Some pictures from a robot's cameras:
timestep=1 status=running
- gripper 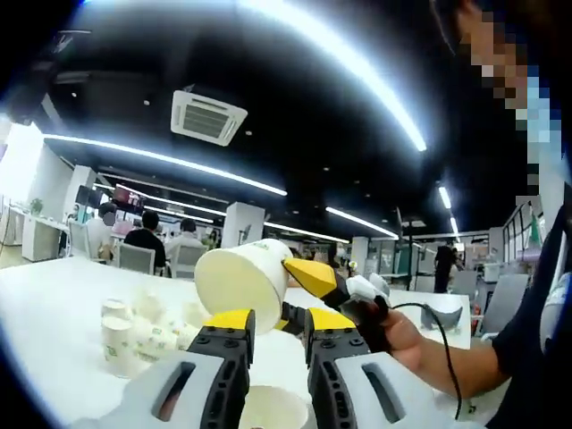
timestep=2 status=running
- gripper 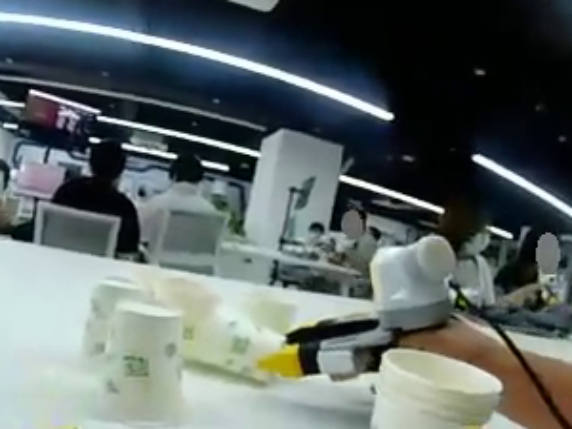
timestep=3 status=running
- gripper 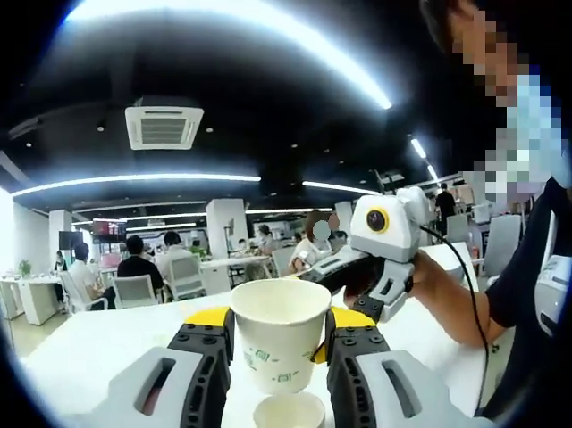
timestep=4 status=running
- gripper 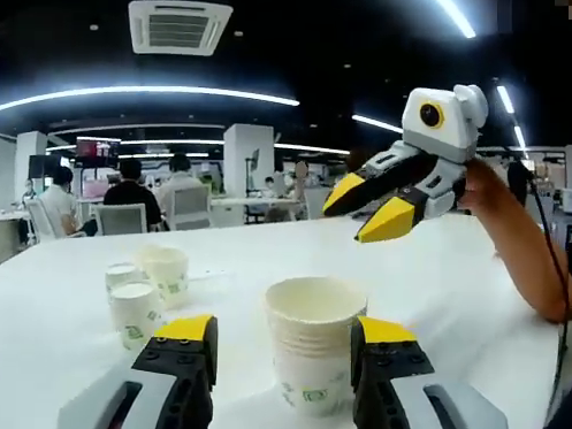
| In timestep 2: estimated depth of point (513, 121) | 3.62 metres. |
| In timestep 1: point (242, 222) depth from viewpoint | 4.74 metres. |
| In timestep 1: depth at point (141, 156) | 3.21 metres. |
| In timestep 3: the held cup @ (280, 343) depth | 0.09 metres. |
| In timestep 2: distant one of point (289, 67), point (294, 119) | Point (294, 119). |
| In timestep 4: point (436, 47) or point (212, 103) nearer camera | Point (436, 47). |
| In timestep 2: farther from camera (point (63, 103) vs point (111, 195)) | Point (63, 103). |
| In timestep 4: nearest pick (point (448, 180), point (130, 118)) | Point (448, 180). |
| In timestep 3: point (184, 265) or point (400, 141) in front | Point (184, 265). |
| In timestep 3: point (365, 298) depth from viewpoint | 0.14 metres. |
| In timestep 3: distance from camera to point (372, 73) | 1.48 metres. |
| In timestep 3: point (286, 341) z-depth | 0.09 metres. |
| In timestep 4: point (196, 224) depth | 2.40 metres. |
